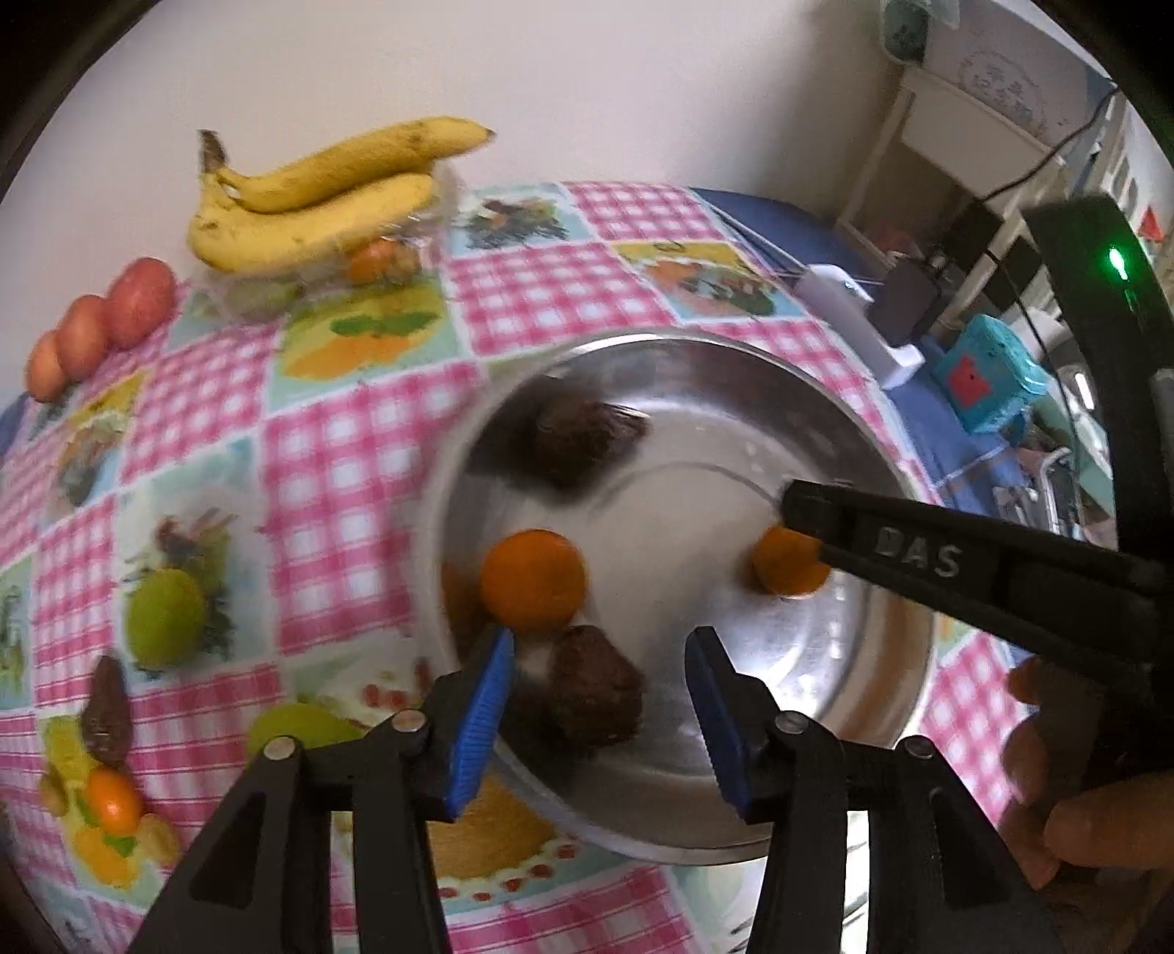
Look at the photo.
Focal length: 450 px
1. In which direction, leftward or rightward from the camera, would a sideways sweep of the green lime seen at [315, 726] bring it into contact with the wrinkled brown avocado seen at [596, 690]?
Rightward.
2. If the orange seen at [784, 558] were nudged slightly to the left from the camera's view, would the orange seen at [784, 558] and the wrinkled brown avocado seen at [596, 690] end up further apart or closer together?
Closer together.
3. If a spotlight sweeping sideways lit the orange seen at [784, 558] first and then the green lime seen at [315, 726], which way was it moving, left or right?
Left.
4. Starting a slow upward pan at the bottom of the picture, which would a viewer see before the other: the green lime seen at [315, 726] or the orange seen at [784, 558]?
The green lime.
